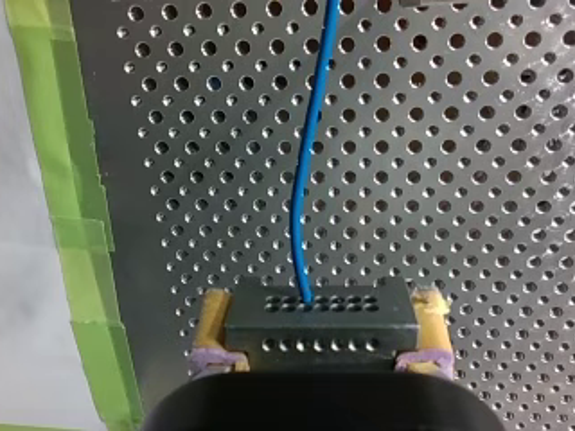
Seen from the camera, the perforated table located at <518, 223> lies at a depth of 33.6 centimeters.
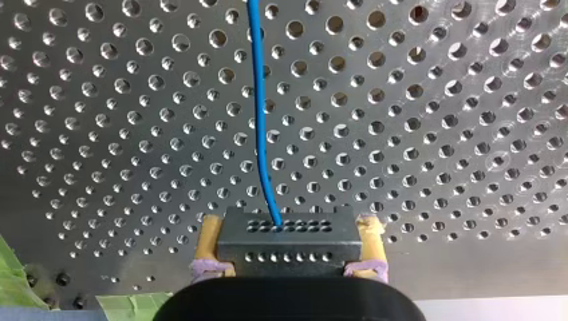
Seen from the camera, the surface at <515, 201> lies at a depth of 25.6 centimeters.
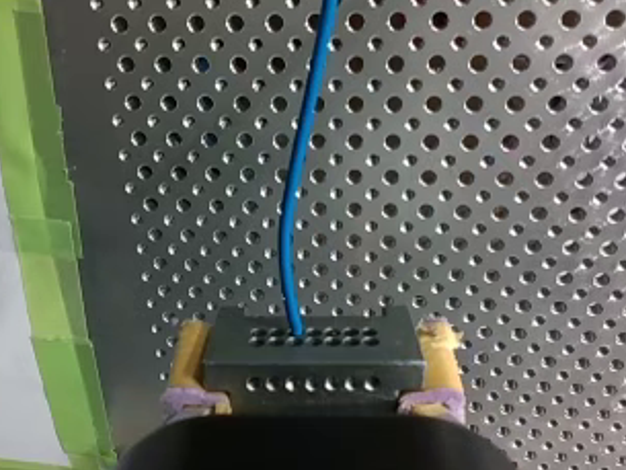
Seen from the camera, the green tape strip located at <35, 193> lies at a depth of 36.6 centimeters.
